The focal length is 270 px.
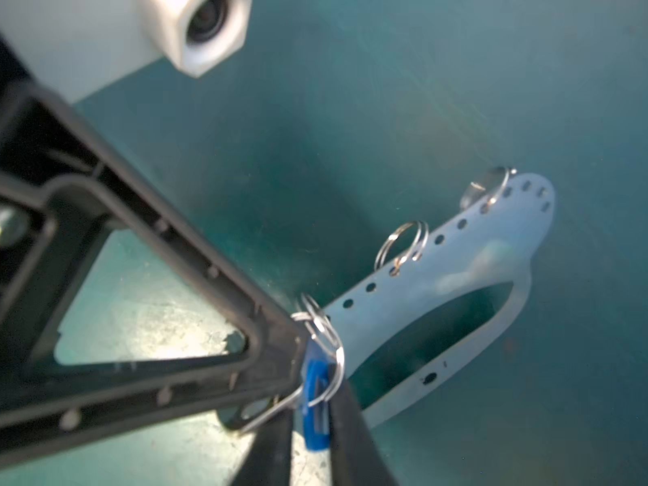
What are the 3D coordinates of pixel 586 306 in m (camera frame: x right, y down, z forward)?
(0.134, 0.030, 0.151)

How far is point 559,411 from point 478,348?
43 millimetres

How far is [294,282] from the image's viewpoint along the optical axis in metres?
0.153

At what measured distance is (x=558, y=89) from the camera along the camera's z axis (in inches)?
6.49

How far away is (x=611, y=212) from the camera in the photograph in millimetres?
156

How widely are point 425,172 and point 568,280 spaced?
8.9cm

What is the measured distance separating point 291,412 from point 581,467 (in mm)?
154

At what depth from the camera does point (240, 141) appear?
0.162 meters

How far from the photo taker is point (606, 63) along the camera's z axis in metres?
0.167

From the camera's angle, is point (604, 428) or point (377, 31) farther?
point (377, 31)

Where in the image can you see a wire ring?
(322, 336)

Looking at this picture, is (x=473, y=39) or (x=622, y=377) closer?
(x=622, y=377)

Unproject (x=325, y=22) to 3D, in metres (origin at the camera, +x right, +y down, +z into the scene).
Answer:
(0.001, -0.137, 0.172)

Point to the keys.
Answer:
(314, 433)

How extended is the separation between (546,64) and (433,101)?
0.072 m

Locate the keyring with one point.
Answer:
[425, 237]

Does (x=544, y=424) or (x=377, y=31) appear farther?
(x=377, y=31)

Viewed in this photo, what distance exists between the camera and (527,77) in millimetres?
166

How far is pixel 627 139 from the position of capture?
0.528ft

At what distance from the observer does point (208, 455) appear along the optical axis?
0.471ft
